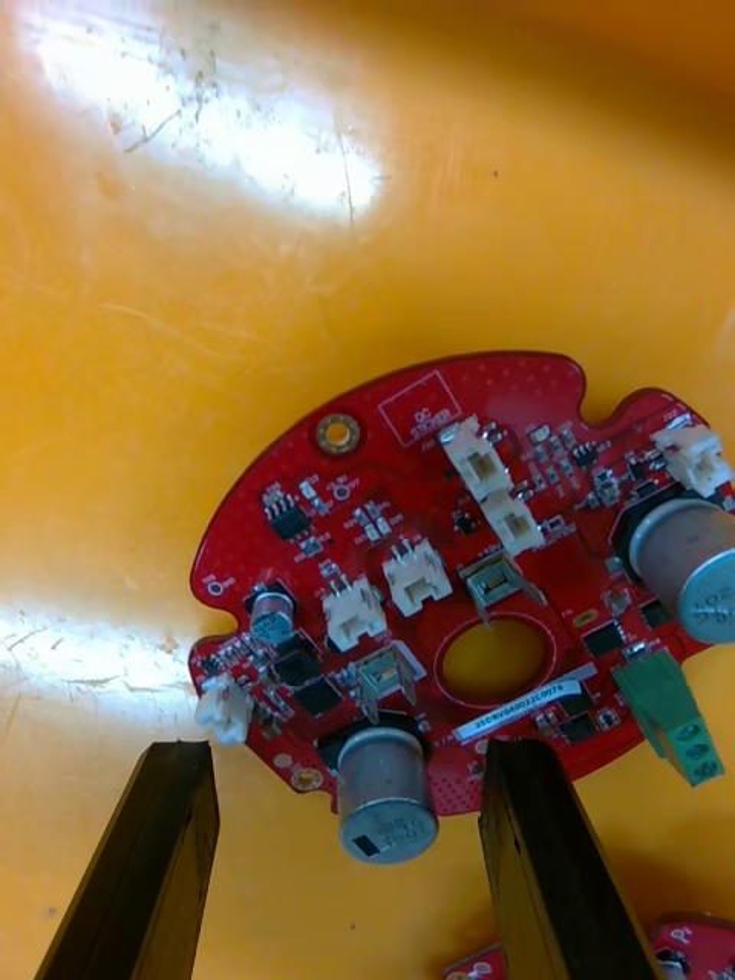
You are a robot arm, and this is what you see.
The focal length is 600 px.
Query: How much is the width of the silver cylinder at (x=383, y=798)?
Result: 1.5 cm
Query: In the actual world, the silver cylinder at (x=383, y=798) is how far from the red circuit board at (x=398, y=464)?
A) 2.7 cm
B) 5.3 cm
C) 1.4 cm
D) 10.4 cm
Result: B)
